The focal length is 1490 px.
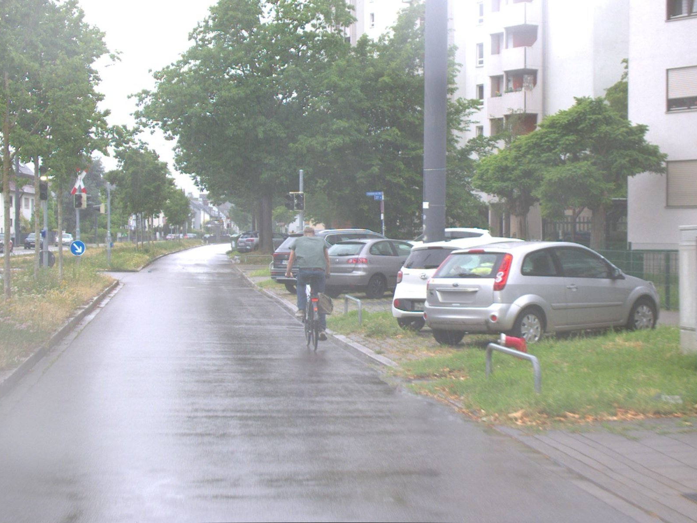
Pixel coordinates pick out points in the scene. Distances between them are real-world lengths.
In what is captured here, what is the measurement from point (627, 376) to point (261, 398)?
3.53m

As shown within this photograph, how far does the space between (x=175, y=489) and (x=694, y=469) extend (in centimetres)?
351

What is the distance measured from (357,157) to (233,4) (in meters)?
10.5

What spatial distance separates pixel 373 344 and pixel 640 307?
12.9 feet

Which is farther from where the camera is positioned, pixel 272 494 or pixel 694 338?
pixel 694 338

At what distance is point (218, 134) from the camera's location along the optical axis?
79.4m

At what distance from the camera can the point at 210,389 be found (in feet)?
47.6

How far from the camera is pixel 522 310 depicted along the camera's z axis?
783 inches

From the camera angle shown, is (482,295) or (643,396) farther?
(482,295)

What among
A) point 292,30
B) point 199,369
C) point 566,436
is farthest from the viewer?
point 292,30

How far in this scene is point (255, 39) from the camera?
75.9 meters

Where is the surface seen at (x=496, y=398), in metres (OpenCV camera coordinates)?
(1.31, 1.21, 13.30)

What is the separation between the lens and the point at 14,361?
15.2m

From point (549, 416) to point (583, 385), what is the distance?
2.32 feet

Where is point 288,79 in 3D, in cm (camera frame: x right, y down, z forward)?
(-297, -893, 7391)

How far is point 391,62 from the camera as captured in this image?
75.6 meters

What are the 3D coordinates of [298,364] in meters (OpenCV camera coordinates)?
(-0.58, 1.17, 17.11)

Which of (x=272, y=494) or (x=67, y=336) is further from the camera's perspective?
(x=67, y=336)

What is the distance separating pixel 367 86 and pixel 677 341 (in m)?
56.0

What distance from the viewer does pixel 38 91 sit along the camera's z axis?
24579mm

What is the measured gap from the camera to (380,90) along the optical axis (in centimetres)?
7651

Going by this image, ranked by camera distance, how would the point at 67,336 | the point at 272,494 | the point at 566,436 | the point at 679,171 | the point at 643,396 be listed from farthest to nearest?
the point at 679,171, the point at 67,336, the point at 643,396, the point at 566,436, the point at 272,494

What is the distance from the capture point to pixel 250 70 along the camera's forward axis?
249 feet
